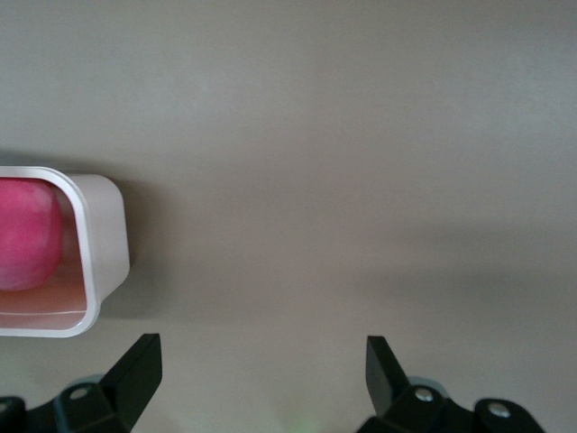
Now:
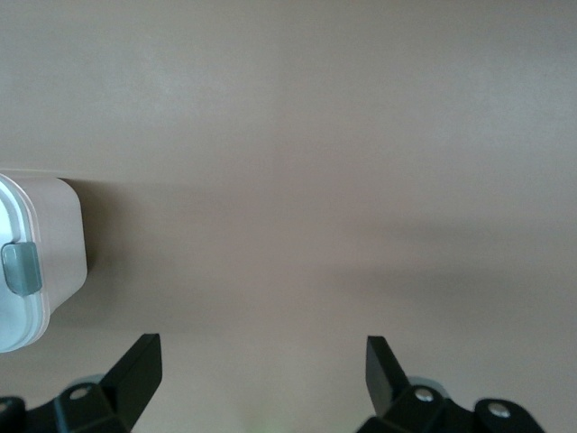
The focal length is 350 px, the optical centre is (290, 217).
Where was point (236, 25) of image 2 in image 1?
[271, 21]
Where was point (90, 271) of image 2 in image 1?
[133, 264]
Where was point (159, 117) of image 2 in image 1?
[197, 114]
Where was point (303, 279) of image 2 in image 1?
[339, 271]
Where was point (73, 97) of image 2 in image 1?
[116, 98]
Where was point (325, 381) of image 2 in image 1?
[362, 373]
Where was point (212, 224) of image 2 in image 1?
[249, 217]
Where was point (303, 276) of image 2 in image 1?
[339, 268]
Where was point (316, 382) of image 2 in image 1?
[353, 375]
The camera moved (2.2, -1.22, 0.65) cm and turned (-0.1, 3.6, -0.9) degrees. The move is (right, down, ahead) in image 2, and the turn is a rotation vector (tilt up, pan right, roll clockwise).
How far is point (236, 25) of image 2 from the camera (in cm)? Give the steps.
Match in image 1: (271, 21)
Lens distortion: small
Corrected for the turn = (271, 21) rotated by (0.1, -3.6, 0.9) degrees = (252, 19)
Disparity in x = 252 - 236 = 16 px
Pixels from centre = 252 - 290 = -38 px
Depth = (focal length × move right - pixels from centre × move ahead) / disparity = (350 × 2.2 - (-38) × 0.65) / 16 = (770 - (-24.7)) / 16 = 794.7 / 16 = 49.7 cm
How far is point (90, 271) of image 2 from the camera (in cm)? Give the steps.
Match in image 1: (133, 264)
Lens distortion: small
Corrected for the turn = (133, 264) rotated by (0.1, -3.6, 0.9) degrees = (105, 262)
Disparity in x = 105 - 90 = 15 px
Pixels from centre = 105 - 290 = -185 px
Depth = (focal length × move right - pixels from centre × move ahead) / disparity = (350 × 2.2 - (-185) × 0.65) / 15 = (770 - (-120.25)) / 15 = 890.25 / 15 = 59.4 cm
